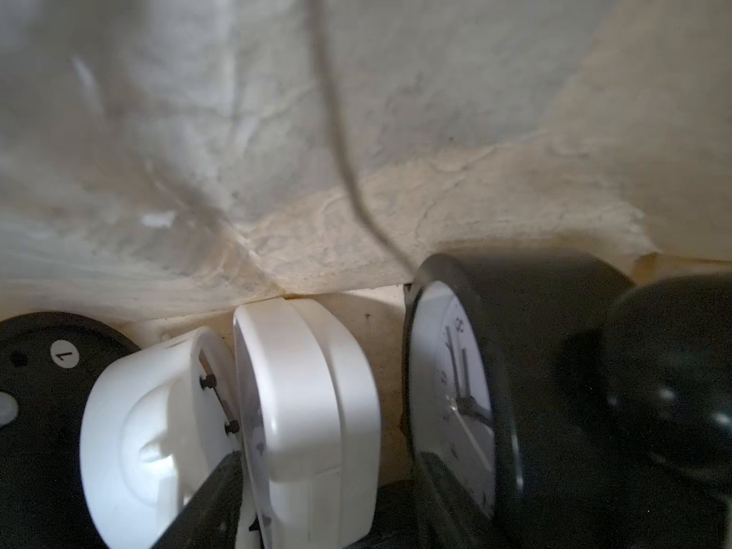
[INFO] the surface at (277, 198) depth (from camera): 75 mm
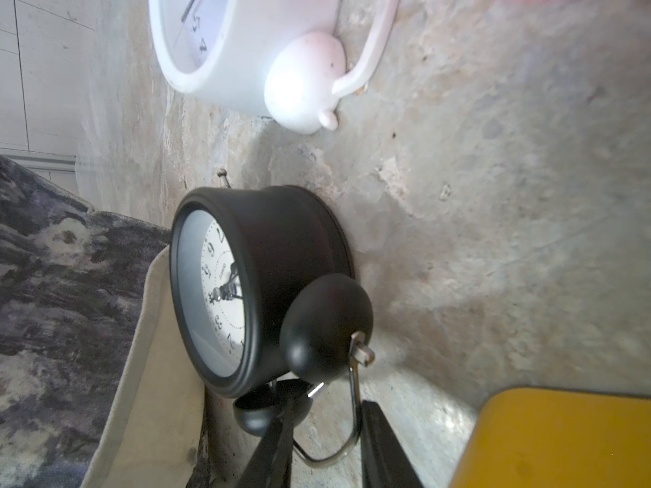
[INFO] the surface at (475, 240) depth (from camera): 84 mm
